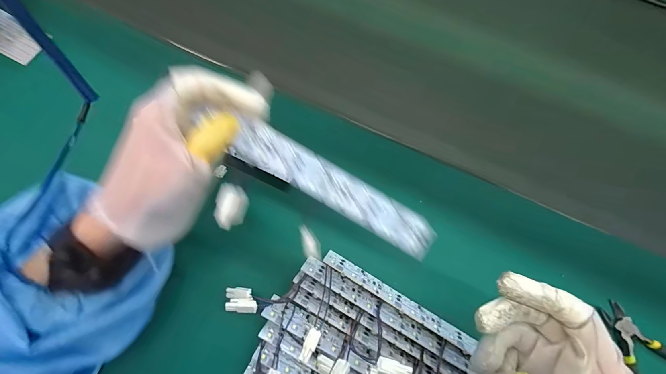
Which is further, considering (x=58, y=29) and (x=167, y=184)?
(x=58, y=29)

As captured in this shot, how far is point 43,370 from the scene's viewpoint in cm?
21.4

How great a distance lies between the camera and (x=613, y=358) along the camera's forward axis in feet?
0.58

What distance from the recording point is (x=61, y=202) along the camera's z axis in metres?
0.26

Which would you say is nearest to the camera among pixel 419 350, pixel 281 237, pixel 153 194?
pixel 153 194

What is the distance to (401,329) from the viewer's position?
28.2 cm

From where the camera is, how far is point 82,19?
50.9 centimetres

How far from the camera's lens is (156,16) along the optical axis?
65.5 cm

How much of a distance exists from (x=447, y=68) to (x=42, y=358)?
0.61 m

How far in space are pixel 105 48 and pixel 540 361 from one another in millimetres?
745

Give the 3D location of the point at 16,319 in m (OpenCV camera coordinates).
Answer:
(-0.211, 0.088, 0.203)

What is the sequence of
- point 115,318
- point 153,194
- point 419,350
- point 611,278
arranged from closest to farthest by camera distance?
point 153,194
point 115,318
point 419,350
point 611,278

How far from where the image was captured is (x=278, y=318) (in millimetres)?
285

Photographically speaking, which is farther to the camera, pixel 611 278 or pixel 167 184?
pixel 611 278

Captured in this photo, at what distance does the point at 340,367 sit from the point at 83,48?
25.33 inches

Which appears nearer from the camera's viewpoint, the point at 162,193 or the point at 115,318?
the point at 162,193

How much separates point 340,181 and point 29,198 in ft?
0.79

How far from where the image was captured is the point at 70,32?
0.50 metres

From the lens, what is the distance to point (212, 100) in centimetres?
20.7

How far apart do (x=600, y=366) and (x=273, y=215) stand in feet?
0.94

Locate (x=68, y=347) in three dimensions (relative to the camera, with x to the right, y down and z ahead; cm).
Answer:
(-18.4, 11.2, 21.3)

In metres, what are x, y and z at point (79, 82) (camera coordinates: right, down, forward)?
(-0.204, -0.084, 0.246)

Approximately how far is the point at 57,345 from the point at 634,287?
2.730 feet
